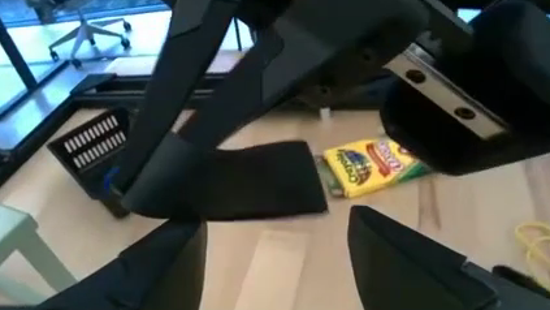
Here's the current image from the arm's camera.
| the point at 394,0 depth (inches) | 4.1 |
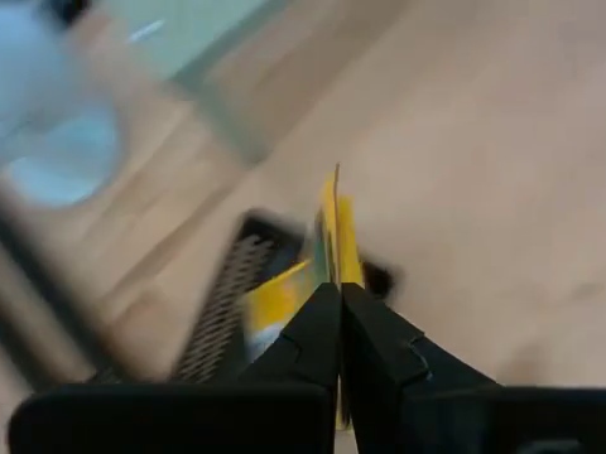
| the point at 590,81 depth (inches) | 11.7 |
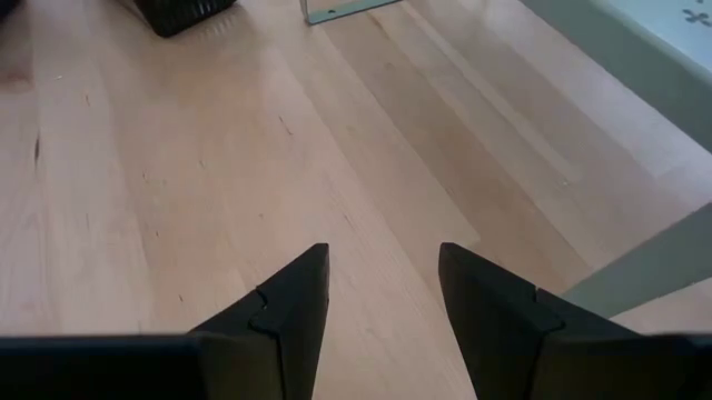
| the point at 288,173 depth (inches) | 9.7 |
